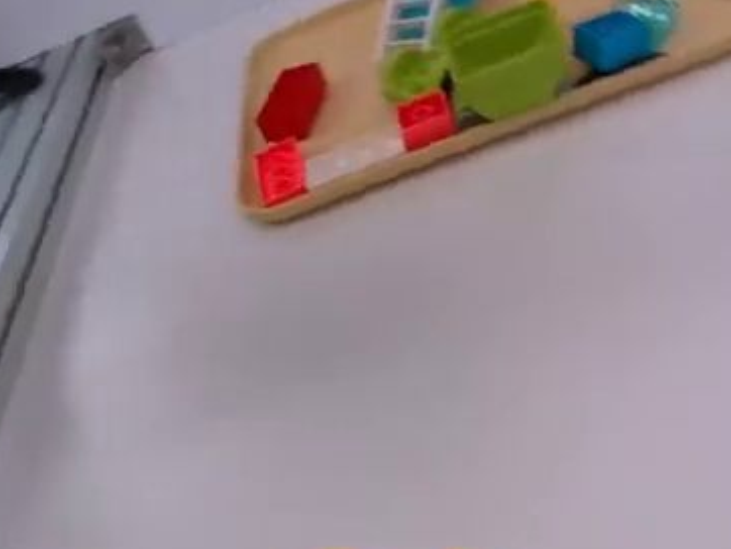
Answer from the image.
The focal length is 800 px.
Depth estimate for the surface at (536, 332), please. Depth: 13.9 in.
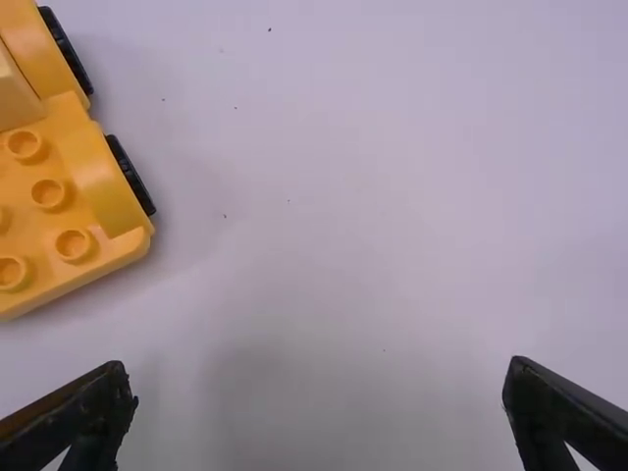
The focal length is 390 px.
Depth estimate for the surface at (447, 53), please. Depth: 6.8 in.
